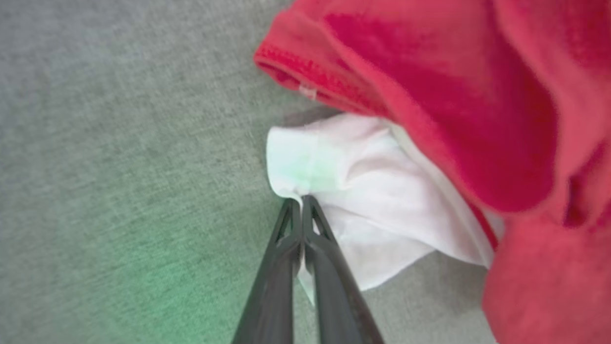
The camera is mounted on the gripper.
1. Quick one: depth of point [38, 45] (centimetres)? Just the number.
8.1
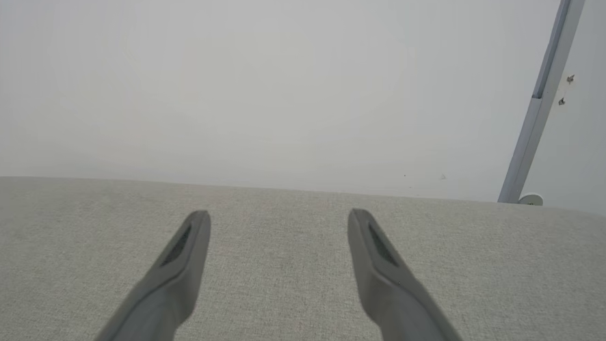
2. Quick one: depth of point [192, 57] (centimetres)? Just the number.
55.5
